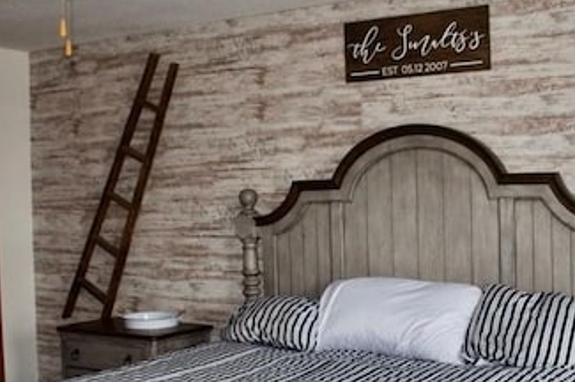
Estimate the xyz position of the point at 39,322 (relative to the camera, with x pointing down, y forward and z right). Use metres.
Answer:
(0.83, 5.65, -1.55)

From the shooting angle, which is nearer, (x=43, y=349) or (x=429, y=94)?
(x=429, y=94)

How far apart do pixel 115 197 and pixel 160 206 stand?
265 millimetres

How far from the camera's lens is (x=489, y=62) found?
3888mm

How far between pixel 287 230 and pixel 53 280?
6.13 feet

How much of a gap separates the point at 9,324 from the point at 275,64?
239 cm

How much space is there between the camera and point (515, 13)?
3815 mm

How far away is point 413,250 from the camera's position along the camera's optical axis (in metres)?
4.03

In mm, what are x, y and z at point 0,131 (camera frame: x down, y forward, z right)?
(-356, 5494, -1724)

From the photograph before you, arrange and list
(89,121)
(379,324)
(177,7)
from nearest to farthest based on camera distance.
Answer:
1. (379,324)
2. (177,7)
3. (89,121)

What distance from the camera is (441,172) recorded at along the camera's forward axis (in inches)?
156

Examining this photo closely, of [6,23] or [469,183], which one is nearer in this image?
[469,183]

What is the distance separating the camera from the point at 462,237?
389cm

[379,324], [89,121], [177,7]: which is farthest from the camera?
[89,121]

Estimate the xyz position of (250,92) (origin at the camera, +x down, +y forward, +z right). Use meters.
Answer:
(-0.52, 4.67, -0.19)

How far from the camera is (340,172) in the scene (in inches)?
167

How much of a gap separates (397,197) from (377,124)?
1.29 feet

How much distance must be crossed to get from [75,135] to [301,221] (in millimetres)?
1765

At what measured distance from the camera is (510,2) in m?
3.83

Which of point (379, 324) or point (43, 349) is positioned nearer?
point (379, 324)

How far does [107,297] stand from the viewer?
509 cm

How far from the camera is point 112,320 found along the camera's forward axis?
4942 mm

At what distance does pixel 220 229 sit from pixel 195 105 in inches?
27.5
